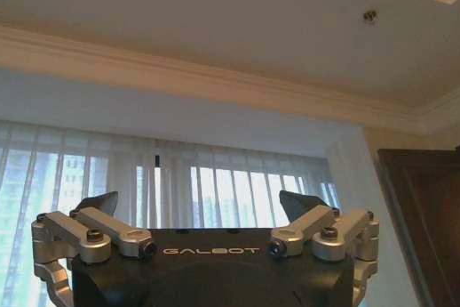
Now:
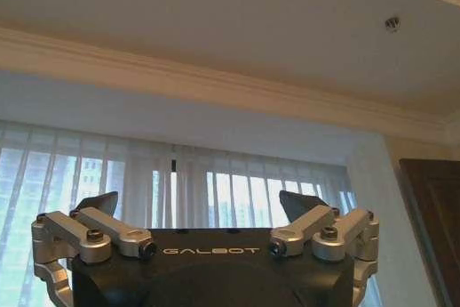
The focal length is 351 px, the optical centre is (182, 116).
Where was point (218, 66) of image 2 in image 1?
[200, 60]
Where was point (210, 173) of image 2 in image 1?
[193, 168]
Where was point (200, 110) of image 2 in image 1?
[183, 105]
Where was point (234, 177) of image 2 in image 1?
[218, 171]
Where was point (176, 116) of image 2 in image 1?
[159, 111]
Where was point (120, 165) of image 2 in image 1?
[103, 163]
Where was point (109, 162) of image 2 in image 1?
[92, 159]
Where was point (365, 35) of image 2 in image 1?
[344, 28]
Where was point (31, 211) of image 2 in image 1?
[12, 211]
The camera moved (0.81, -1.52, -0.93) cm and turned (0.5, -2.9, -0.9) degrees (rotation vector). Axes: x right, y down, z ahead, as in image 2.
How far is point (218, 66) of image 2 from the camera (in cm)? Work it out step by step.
Same point in image 1: (200, 60)
Lens distortion: small
With the camera's turn undone = (200, 60) rotated by (-0.5, 2.9, 0.9) degrees = (219, 63)
Parallax in y = 63 - 66 = -3 px, too small to triangulate
Depth by eye ~ 221.5 cm
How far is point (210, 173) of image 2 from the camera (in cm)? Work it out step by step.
Same point in image 1: (193, 168)
Lens distortion: small
With the camera's turn undone = (193, 168) rotated by (-0.5, 2.9, 0.9) degrees = (210, 172)
Parallax in y = 172 - 173 = -1 px, too small to triangulate
Depth by eye ~ 301.2 cm
